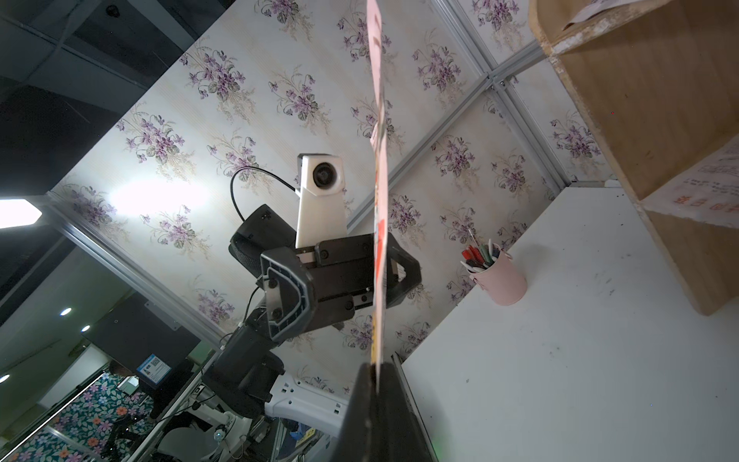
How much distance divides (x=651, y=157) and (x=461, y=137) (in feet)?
1.621

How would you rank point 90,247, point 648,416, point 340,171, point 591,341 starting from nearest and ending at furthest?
point 340,171 < point 648,416 < point 591,341 < point 90,247

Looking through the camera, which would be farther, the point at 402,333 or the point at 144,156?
the point at 402,333

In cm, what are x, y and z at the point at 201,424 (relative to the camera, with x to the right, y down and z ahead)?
(-70.0, 74.6, 106.0)

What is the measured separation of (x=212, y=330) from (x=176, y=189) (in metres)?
0.358

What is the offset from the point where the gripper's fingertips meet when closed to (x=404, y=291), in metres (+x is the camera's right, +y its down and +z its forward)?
(0.027, -0.001, 0.127)

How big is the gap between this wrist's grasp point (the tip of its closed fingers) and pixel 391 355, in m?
0.805

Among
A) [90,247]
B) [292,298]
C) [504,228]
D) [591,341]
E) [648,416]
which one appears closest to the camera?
[292,298]

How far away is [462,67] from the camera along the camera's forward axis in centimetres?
72.8

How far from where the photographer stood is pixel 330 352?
31.50 inches

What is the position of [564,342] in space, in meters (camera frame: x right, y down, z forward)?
(0.358, 0.197, 0.482)

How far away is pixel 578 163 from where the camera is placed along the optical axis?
73.5cm

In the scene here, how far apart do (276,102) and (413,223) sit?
48.3cm

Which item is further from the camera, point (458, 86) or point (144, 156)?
point (458, 86)

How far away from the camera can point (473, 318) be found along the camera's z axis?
0.681 meters

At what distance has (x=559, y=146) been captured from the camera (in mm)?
747

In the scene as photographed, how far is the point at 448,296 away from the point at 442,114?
51.5 cm

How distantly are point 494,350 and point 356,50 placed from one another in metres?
0.763

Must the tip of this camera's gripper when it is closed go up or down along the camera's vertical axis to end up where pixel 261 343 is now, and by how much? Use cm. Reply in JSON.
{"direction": "down", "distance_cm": 11.6}

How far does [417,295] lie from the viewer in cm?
81.4

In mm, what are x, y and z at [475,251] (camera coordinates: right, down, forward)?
(262, 51, 658)

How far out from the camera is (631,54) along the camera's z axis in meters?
0.276

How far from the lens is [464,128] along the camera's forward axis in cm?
76.0

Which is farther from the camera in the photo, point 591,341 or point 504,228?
point 504,228

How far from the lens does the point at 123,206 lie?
0.631m

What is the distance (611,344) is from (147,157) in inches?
40.07

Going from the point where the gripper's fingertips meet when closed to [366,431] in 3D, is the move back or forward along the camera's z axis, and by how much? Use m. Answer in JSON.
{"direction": "back", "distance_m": 0.030}
